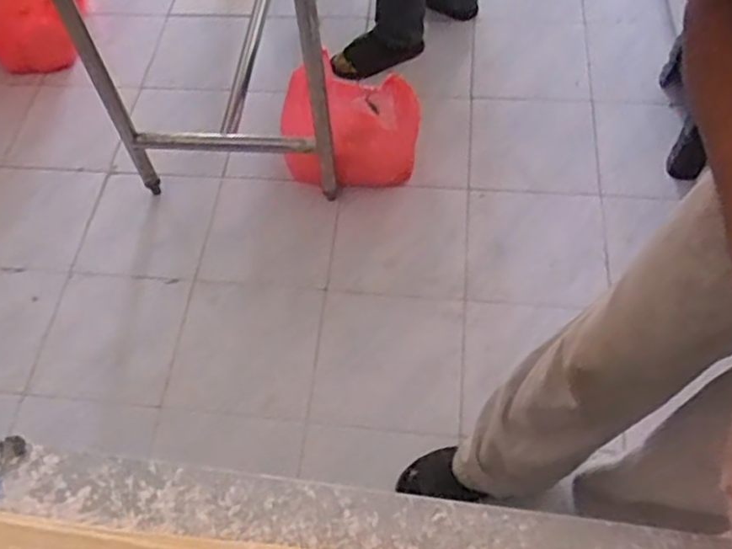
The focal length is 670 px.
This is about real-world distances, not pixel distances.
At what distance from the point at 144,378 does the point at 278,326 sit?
1.036ft

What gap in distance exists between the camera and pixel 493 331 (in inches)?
56.40

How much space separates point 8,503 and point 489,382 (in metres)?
1.02

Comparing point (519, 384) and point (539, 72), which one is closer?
point (519, 384)

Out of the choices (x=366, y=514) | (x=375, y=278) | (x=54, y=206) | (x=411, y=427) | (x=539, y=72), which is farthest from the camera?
(x=539, y=72)

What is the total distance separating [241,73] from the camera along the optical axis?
1.72m

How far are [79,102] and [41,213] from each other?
31.5 cm

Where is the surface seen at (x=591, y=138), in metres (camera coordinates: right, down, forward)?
(0.562, -0.339, 1.707)

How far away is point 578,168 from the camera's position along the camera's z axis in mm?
1667

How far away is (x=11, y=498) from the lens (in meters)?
0.49

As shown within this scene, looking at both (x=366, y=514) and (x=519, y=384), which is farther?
(x=519, y=384)

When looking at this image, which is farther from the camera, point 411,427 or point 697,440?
point 411,427

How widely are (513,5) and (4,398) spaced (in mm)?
1702

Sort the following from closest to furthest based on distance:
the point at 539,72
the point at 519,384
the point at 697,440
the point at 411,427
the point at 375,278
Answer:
the point at 697,440 < the point at 519,384 < the point at 411,427 < the point at 375,278 < the point at 539,72

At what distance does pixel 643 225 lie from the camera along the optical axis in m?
1.53

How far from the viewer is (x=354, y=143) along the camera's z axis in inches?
58.67

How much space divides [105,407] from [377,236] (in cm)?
69.6

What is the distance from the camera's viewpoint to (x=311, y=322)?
144.9 centimetres

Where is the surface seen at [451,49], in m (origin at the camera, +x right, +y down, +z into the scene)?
(0.246, -0.647, 1.946)

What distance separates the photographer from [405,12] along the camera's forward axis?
6.002ft

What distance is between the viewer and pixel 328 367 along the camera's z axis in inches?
53.09

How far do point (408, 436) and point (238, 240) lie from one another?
1.965ft

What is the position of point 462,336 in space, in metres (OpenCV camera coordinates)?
(0.201, 0.130, 1.427)
